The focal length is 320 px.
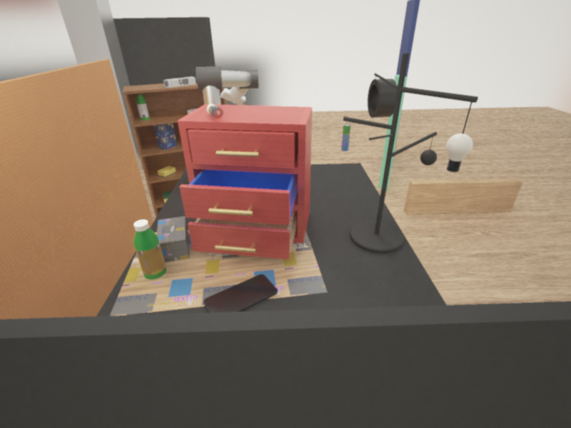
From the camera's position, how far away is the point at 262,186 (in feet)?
3.066

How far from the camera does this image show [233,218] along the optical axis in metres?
0.784

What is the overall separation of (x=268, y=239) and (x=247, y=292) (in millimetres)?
142

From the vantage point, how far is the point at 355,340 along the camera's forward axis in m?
0.272

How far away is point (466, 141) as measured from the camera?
642 millimetres

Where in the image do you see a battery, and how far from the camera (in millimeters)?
(215,110), 790 millimeters

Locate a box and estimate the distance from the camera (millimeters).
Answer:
(173, 238), 837 millimeters

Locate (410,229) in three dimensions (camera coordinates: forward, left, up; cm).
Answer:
(218.5, -85.4, -10.5)

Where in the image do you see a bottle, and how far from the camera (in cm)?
(148, 251), 75.5 cm

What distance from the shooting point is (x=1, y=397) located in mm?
300

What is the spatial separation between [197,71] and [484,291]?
5.658 ft

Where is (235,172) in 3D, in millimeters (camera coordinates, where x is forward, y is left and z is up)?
(924, 144, 121)

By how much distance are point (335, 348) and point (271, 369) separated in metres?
0.063

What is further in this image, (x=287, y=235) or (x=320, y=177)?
(x=320, y=177)

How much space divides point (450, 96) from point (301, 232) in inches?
18.91

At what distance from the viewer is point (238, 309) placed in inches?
27.48

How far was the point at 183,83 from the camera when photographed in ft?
6.116

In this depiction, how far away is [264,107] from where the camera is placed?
89.8cm

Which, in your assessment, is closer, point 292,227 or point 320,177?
point 292,227

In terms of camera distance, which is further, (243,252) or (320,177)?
(320,177)
